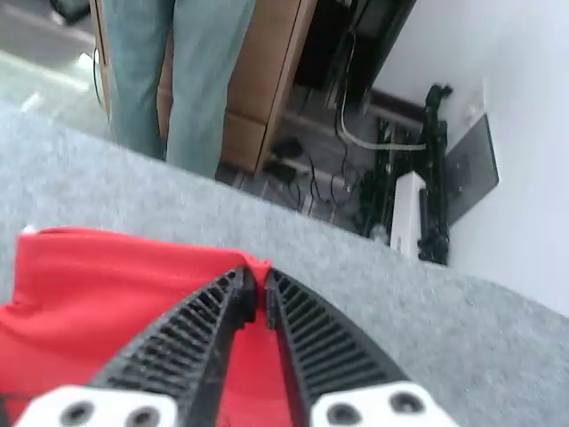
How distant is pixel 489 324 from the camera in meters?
0.351

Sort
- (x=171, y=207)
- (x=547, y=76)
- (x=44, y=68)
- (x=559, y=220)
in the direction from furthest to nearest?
(x=44, y=68)
(x=547, y=76)
(x=559, y=220)
(x=171, y=207)

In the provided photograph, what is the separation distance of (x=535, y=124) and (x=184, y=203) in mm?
938

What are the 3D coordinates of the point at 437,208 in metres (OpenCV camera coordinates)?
(0.465, -0.001, 1.191)

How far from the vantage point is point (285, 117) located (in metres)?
1.547

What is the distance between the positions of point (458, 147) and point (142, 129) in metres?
0.972

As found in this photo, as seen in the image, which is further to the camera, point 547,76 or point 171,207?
point 547,76

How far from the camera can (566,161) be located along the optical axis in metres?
0.809

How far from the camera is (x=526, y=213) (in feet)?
2.855

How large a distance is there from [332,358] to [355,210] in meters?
1.322

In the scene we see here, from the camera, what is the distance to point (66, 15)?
1542mm

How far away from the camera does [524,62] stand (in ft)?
3.591

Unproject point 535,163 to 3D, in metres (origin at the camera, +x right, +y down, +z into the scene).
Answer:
(0.570, -0.102, 0.904)

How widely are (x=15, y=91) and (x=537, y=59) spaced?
61.17 inches

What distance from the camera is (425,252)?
110.8cm

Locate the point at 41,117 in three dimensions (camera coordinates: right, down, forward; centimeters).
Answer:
(-21.1, -8.0, 35.9)

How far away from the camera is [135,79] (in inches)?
37.72

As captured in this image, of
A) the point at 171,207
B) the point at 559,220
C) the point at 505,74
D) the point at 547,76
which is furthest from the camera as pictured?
the point at 505,74

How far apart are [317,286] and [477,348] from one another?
14.3 cm

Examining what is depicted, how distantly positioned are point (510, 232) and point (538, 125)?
0.267 meters

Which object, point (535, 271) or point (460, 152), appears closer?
point (535, 271)

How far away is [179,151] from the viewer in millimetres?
1051
